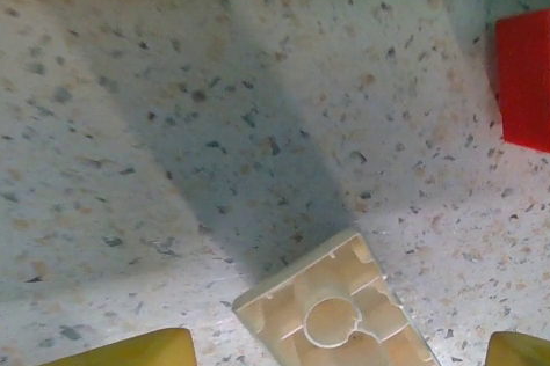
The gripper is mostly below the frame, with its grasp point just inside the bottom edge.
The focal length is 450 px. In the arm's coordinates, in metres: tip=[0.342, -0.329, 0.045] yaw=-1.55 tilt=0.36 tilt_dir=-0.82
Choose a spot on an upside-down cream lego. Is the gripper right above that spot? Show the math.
Upside-down cream lego: at (351, 346)
Going straight down, the gripper lands at: (328, 331)
Gap right in the image ≈ 0.006 m
Gap up in the image ≈ -0.005 m
Image right, in the arm's axes = (cos(yaw), sin(yaw)) = (cos(-1.55), sin(-1.55)) = (0.021, -1.000)
Image up, in the arm's axes = (-sin(yaw), cos(yaw)) = (1.000, 0.021)
Move = gap right · image right + gap up · image up = 0.006 · (0.021, -1.000) + (-0.005) · (1.000, 0.021) = (-0.005, -0.006) m
Target = tip + move = (0.342, -0.329) + (-0.005, -0.006) = (0.337, -0.335) m
Distance to move = √((-0.005)² + (-0.006)²) = 0.008 m
Lined up (within 0.02 m)? 0.008 < 0.02, so yes
